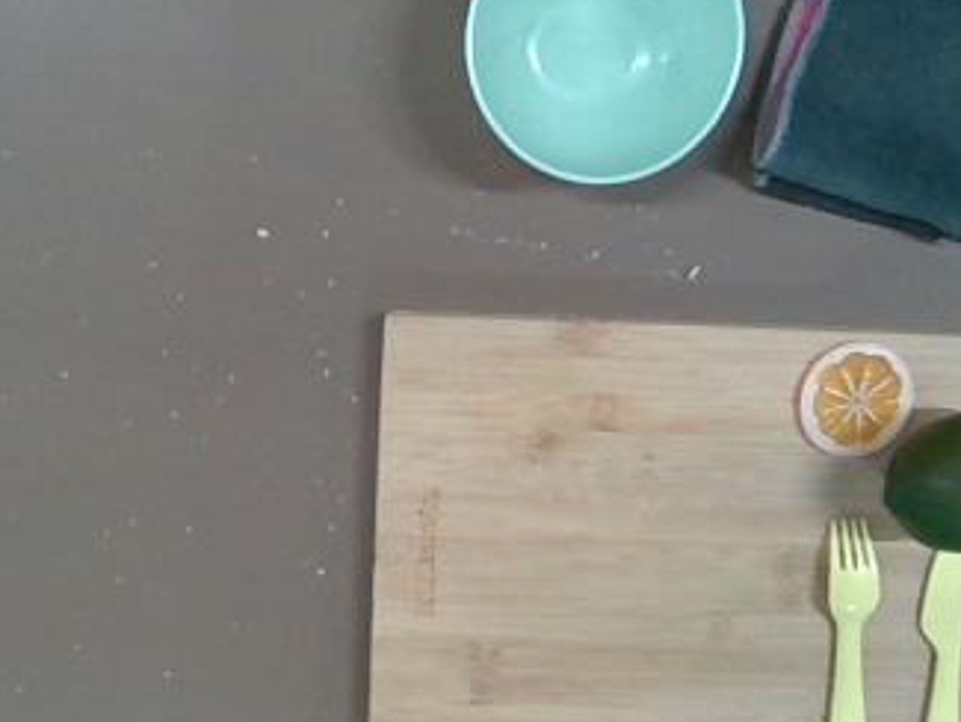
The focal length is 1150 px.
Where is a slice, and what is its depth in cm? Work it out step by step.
Pixel: (858, 386)
Edges: (854, 341), (854, 457)
Size in pixels = 457 − 341 = 116 px
Real size ≈ 5.7 cm
Depth = focal length × real size ÷ size in pixels = 1150 × 5.7 ÷ 116 = 56.5 cm
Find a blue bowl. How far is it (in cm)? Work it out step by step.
Pixel: (607, 7)
Edges: (468, 39), (743, 39)
Size in pixels = 743 − 468 = 275 px
Real size ≈ 11.8 cm
Depth = focal length × real size ÷ size in pixels = 1150 × 11.8 ÷ 275 = 49.3 cm
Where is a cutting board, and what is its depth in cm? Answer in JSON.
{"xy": [607, 504], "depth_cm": 57.2}
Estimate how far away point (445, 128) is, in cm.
54.6
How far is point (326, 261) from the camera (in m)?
0.560
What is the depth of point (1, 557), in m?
0.592
